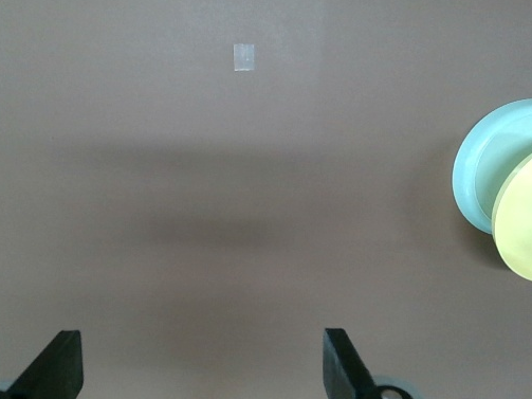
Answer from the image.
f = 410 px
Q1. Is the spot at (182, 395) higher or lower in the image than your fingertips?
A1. Lower.

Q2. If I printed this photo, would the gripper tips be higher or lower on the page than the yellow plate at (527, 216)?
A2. Lower.

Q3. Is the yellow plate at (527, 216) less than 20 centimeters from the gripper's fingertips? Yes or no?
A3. No.

